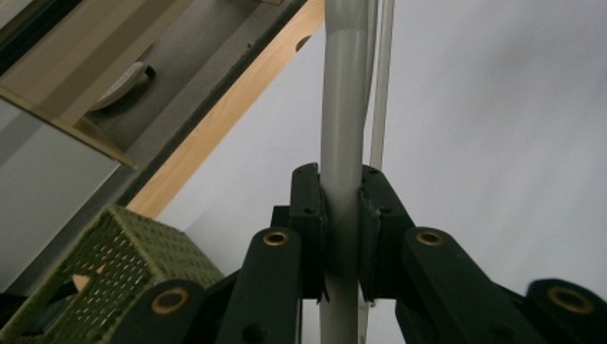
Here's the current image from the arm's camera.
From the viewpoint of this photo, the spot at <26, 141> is 43.7 inches away.
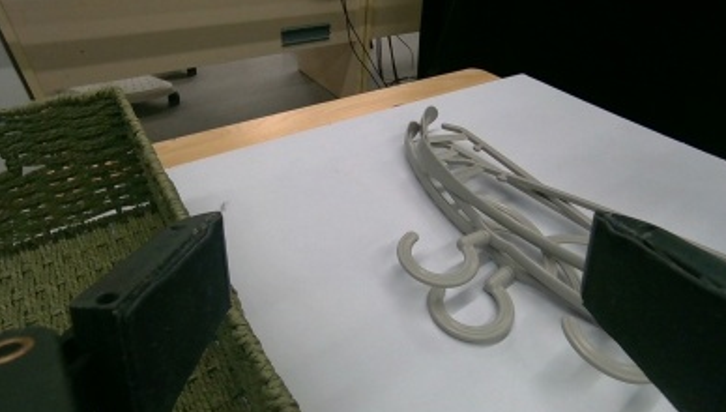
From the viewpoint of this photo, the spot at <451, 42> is 55.3 inches away.
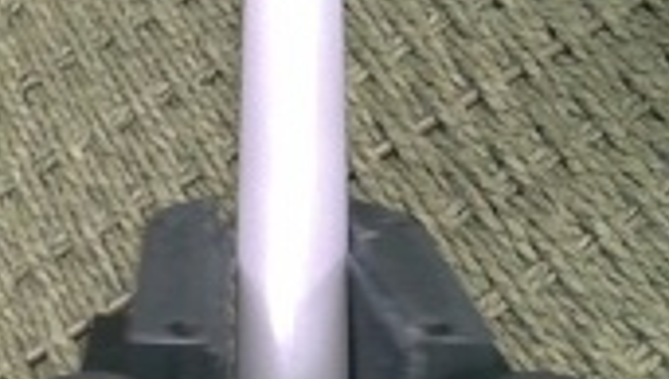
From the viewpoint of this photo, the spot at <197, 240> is 3.9 inches away.
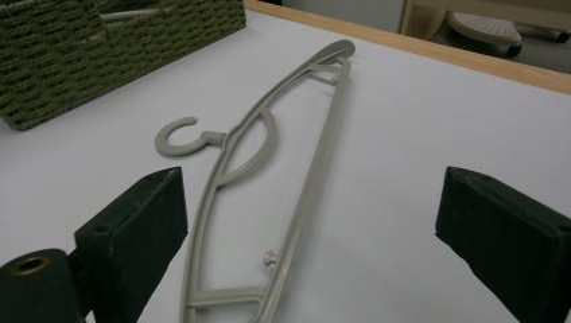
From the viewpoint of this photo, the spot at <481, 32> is 58.5 inches away.
